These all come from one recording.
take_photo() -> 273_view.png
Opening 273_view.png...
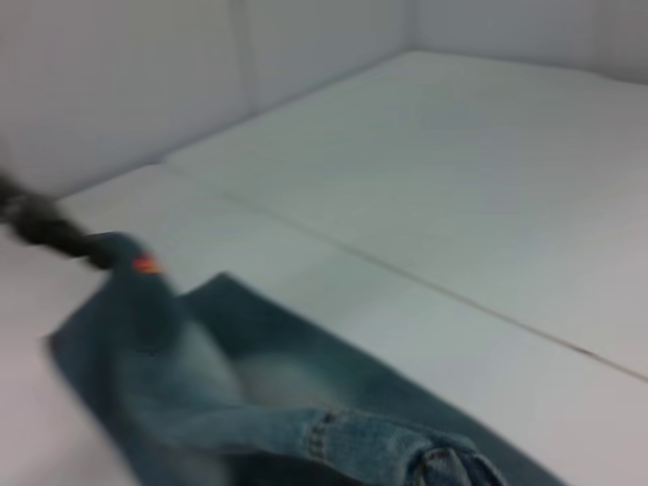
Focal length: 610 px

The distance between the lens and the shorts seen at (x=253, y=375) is 502 mm.
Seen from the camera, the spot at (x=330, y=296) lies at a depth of 580 mm.
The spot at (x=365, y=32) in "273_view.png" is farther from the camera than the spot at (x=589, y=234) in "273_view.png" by 546 mm.
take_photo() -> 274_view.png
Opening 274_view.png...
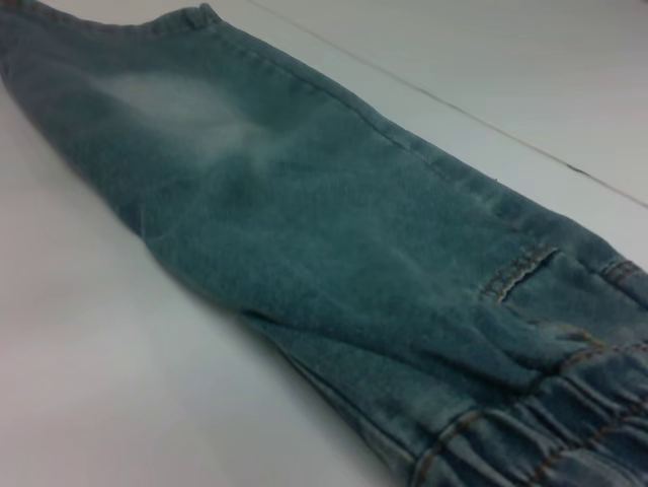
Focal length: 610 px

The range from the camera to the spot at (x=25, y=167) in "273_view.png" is 840 mm.
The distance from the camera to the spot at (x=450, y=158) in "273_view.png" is 796 mm.
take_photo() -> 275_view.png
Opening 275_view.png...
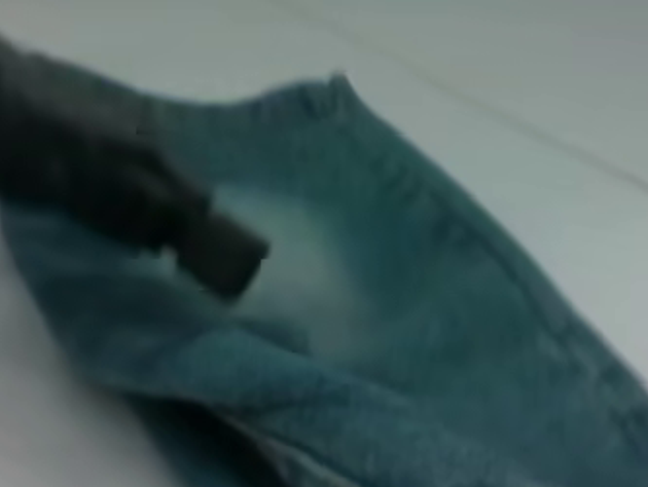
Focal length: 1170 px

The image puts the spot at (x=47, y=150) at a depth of 374 mm.
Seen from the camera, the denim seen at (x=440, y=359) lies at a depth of 430 mm.
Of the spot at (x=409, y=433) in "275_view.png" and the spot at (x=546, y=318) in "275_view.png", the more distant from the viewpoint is the spot at (x=546, y=318) in "275_view.png".
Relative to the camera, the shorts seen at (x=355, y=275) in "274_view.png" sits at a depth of 296 mm.
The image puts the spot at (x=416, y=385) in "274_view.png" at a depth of 250 mm.
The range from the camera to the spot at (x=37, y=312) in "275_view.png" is 455 mm.
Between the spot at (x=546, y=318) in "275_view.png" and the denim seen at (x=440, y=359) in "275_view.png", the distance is 47 mm.
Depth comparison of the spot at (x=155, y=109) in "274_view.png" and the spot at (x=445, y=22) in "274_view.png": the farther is the spot at (x=445, y=22) in "274_view.png".
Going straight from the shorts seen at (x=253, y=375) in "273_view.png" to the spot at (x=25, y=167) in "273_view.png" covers 531 mm.
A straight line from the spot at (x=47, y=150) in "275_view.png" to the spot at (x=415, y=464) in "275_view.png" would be 150 mm long.
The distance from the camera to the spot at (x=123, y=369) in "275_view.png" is 404 mm.
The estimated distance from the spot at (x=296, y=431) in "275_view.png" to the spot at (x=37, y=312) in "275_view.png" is 137 mm.
